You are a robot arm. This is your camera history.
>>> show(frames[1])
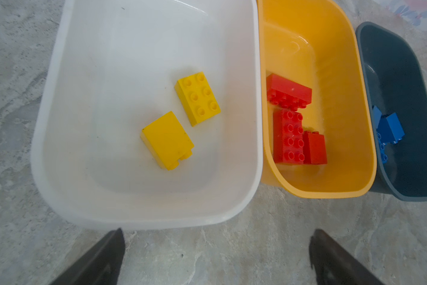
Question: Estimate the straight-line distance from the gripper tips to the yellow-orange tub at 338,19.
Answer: 32.4 centimeters

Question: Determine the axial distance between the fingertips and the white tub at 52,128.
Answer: 5.5 centimeters

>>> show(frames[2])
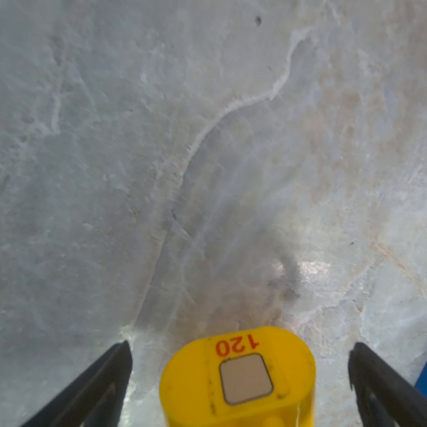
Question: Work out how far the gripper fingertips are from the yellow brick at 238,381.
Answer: 0.7 centimeters

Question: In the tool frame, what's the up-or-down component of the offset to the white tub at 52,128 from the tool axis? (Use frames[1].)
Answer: 2.8 centimeters up

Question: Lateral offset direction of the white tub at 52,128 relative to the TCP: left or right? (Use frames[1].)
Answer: left

